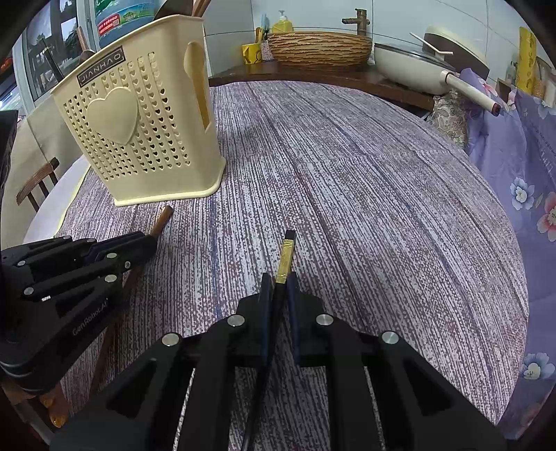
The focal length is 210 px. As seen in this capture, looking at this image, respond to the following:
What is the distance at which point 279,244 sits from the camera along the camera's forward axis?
5.79 inches

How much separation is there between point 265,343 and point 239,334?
0.42 inches

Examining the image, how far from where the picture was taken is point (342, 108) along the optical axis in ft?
1.004

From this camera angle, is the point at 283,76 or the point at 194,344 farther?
the point at 283,76

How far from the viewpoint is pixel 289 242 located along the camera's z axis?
0.144 meters

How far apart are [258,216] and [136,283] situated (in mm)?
110

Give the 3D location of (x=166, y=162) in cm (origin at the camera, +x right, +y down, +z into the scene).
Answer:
(-9.2, -5.1, 15.5)

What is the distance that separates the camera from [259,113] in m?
0.299

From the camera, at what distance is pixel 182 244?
0.151 metres

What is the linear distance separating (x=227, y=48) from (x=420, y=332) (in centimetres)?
104.2

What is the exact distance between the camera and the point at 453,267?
0.395 ft

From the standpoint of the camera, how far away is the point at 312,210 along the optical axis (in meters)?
0.165

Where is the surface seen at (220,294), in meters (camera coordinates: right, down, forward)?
(-0.036, 0.044, 0.126)

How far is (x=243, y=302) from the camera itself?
0.093 meters

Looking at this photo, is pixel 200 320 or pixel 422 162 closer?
pixel 200 320

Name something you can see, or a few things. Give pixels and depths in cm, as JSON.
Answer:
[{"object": "black gold-banded chopstick", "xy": [286, 257], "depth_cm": 13.7}]

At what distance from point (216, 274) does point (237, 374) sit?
0.217ft

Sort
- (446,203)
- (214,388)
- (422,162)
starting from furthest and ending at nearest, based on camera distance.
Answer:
(422,162) → (446,203) → (214,388)
